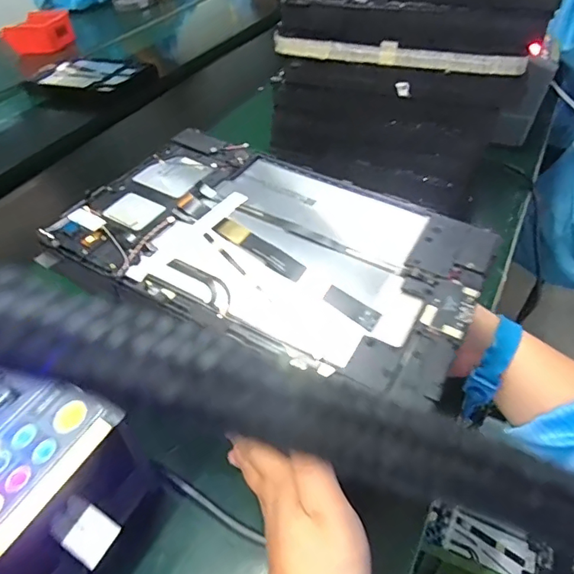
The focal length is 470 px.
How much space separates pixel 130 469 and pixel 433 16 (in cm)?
45.3

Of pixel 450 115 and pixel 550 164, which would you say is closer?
pixel 450 115

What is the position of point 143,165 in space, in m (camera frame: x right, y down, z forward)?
(-0.100, -0.085, 0.329)

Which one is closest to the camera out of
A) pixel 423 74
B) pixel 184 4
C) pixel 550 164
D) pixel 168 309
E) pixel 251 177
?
pixel 168 309

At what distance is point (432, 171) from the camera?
0.536 m

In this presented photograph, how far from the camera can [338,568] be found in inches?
9.04

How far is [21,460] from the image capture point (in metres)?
0.247

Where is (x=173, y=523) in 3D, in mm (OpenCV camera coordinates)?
(-82, 170, 339)

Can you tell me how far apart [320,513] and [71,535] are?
0.448ft

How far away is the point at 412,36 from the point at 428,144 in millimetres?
112

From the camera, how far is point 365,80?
490 millimetres

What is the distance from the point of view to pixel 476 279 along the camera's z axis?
25.6 centimetres

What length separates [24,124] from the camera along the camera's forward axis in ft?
3.179

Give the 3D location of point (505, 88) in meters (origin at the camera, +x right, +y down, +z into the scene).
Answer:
(0.209, -0.191, 0.453)

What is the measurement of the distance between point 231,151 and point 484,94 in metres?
0.277

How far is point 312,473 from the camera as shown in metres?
0.249

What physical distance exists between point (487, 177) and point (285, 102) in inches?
11.52

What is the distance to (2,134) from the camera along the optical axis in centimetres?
96.0

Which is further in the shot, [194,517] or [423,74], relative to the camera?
[423,74]

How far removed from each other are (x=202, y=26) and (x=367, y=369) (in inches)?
91.53

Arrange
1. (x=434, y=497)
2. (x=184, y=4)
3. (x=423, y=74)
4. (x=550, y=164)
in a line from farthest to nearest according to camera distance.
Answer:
1. (x=184, y=4)
2. (x=550, y=164)
3. (x=434, y=497)
4. (x=423, y=74)

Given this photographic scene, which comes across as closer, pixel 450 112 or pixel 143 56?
pixel 450 112

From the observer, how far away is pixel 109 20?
1.504 meters
